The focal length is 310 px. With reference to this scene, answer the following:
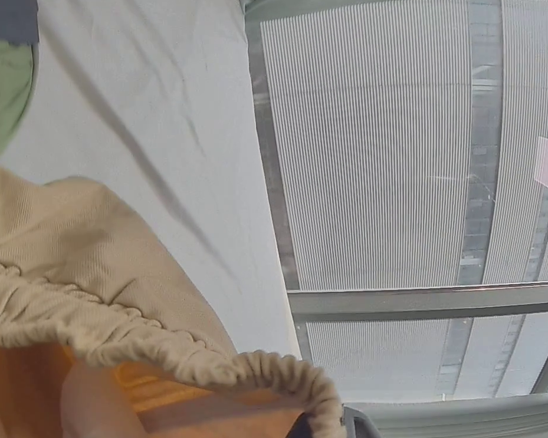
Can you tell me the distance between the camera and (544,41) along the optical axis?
0.83m

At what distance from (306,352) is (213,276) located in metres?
1.06

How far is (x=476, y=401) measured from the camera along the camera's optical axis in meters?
1.39

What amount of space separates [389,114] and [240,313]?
921 mm

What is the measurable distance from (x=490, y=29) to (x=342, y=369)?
1800 mm

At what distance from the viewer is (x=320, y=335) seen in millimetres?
1503

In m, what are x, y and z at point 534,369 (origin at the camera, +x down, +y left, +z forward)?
(0.945, -1.639, 1.358)

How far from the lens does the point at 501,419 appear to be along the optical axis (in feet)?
4.38

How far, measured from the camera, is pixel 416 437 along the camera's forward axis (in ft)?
4.96

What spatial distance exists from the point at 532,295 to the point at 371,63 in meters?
1.35

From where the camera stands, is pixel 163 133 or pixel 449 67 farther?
pixel 449 67

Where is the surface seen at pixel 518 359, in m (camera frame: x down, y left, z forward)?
(0.827, -1.443, 1.338)

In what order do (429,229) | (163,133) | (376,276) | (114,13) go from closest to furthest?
1. (114,13)
2. (163,133)
3. (429,229)
4. (376,276)

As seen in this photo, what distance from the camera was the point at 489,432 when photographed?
1.38 m

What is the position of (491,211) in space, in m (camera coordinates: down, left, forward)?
(-0.055, -0.967, 1.162)

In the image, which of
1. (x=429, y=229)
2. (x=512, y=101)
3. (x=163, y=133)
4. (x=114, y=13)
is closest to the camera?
(x=114, y=13)

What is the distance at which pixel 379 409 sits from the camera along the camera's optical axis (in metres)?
1.53

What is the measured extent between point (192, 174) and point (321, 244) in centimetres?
87.8

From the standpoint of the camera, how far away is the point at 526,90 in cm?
93.3

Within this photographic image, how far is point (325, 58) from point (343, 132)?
29.9cm

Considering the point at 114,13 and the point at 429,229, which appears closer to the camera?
the point at 114,13

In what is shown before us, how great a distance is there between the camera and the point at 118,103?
1.531 ft

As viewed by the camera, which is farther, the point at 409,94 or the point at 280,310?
the point at 280,310
